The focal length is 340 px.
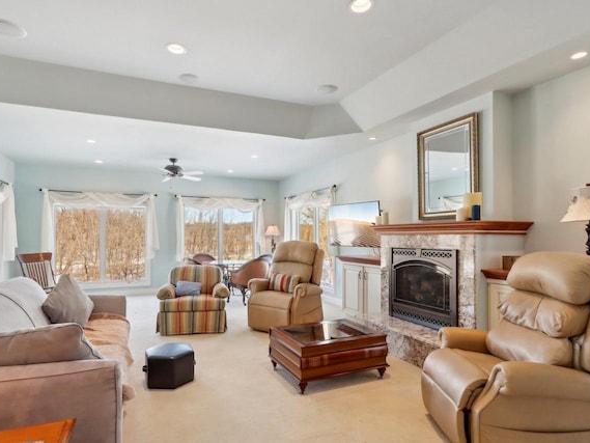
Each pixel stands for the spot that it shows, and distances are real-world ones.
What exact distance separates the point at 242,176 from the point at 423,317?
214 inches

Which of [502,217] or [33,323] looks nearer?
[33,323]

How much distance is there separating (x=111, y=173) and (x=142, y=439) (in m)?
6.15

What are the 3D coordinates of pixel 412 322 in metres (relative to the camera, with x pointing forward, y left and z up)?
(3.75, -1.26, -1.09)

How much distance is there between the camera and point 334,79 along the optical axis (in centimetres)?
370

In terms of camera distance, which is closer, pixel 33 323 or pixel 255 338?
pixel 33 323

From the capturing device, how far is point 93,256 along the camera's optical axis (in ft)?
22.8

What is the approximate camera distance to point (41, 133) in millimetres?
4394

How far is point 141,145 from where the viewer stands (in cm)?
508

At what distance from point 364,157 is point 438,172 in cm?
180

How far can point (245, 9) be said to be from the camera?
2.55 meters

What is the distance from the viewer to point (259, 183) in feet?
27.4

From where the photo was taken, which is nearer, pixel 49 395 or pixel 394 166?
pixel 49 395

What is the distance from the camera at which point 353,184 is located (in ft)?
19.0

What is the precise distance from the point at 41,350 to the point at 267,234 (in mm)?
6485

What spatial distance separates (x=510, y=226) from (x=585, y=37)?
1.51 m

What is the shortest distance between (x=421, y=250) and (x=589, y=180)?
4.88ft

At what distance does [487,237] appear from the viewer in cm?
316

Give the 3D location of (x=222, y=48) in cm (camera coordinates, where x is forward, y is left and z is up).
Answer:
(305, 65, 155)

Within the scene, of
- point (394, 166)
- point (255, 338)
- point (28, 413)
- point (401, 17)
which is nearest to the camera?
point (28, 413)

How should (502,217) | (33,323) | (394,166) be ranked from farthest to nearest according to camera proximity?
(394,166), (502,217), (33,323)

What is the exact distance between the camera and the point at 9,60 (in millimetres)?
3132

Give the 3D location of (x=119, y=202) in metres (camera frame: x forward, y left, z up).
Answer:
(6.94, 3.61, 0.38)
